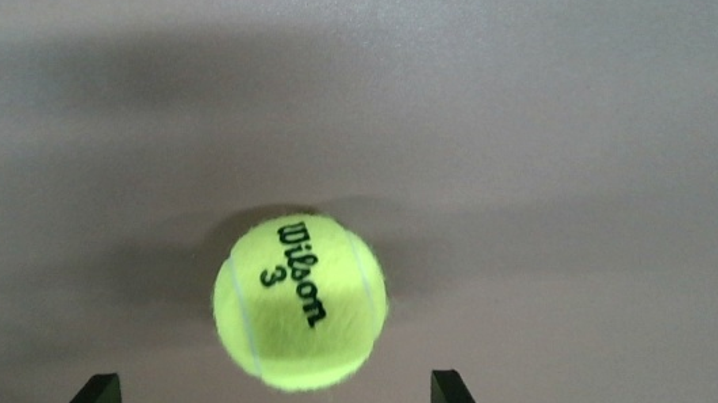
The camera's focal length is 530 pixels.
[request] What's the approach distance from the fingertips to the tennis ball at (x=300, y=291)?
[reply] 2.4 cm.
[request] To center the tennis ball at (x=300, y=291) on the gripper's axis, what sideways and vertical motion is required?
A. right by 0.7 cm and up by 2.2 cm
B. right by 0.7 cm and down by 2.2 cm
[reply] A. right by 0.7 cm and up by 2.2 cm
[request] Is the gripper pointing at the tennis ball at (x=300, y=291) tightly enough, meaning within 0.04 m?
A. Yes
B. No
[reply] A. Yes
